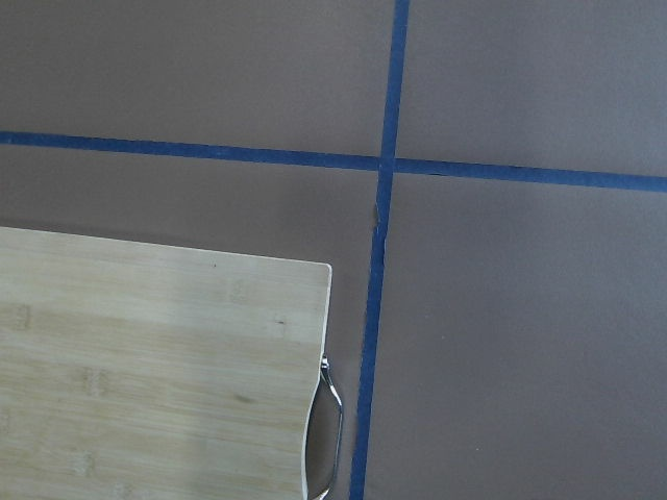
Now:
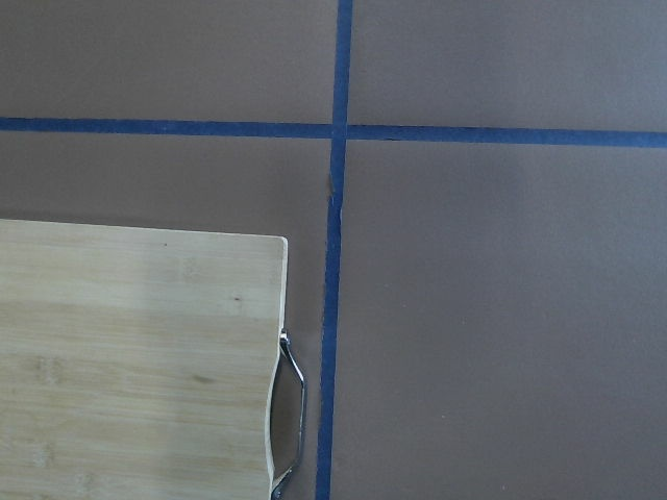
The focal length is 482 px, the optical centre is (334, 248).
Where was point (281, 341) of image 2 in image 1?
[322, 366]
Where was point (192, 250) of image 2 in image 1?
[239, 272]
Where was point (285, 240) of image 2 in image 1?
[330, 267]
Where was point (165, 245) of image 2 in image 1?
[214, 266]
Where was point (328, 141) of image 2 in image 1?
[376, 173]
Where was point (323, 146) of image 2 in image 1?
[371, 178]
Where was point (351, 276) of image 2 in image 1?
[392, 305]
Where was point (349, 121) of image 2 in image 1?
[397, 155]
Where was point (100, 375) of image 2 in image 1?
[144, 389]
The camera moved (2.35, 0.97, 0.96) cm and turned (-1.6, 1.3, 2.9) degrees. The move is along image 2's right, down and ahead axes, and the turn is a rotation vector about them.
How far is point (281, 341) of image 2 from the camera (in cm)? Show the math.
In image 1: (322, 366)
Lens distortion: small
With the camera's turn undone = (322, 366) rotated by (1.6, -1.3, -2.9) degrees = (317, 353)
Shift in x = 317 - 281 = 36 px
Pixels from centre = 317 - 334 = -17 px
Depth = (focal length · move right - pixels from centre · move ahead) / shift = (482 · 2.35 - (-17) · 0.96) / 36 = (1132.7 - (-16.32)) / 36 = 1149.02 / 36 = 31.9 cm
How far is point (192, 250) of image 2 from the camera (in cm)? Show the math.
In image 1: (239, 272)
Lens distortion: small
With the camera's turn undone = (239, 272) rotated by (1.6, -1.3, -2.9) degrees = (229, 264)
Shift in x = 229 - 192 = 37 px
Pixels from centre = 229 - 334 = -105 px
Depth = (focal length · move right - pixels from centre · move ahead) / shift = (482 · 2.35 - (-105) · 0.96) / 37 = (1132.7 - (-100.8)) / 37 = 1233.5 / 37 = 33.3 cm
